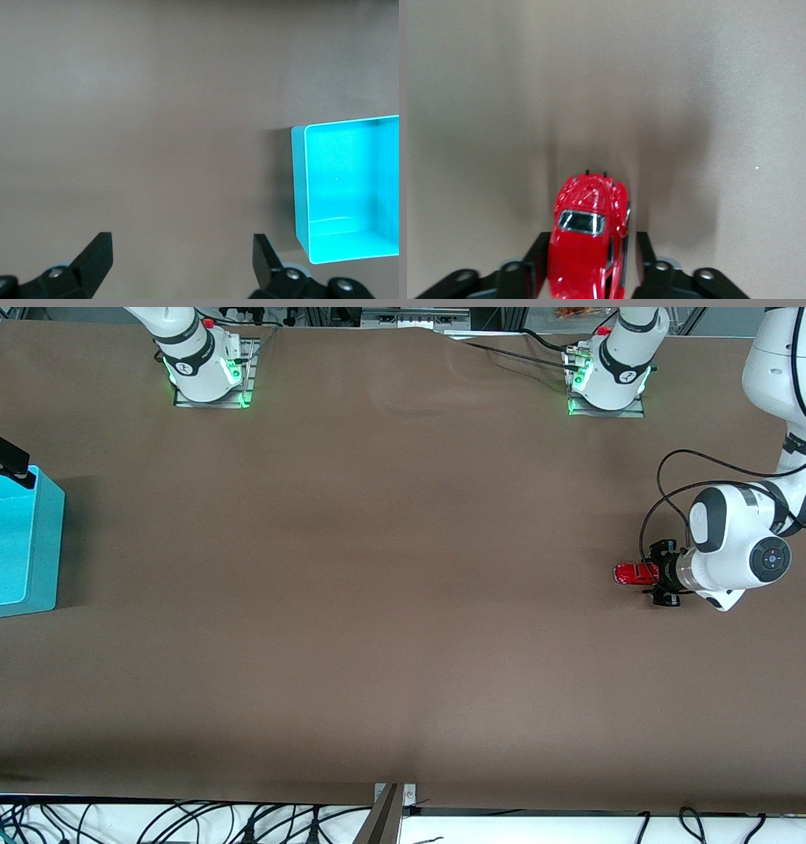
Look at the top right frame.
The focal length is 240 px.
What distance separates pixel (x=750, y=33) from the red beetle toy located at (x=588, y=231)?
It comes to 13.2 cm.
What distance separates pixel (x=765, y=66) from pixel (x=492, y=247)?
It comes to 22.1 cm.
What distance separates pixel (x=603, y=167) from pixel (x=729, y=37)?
It comes to 10.0 cm.
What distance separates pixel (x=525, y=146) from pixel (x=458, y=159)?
It comes to 6.0 cm.
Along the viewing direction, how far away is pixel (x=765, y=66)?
About 12.3 cm.
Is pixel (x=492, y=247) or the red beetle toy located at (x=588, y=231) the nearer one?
The red beetle toy located at (x=588, y=231), by the look of it.
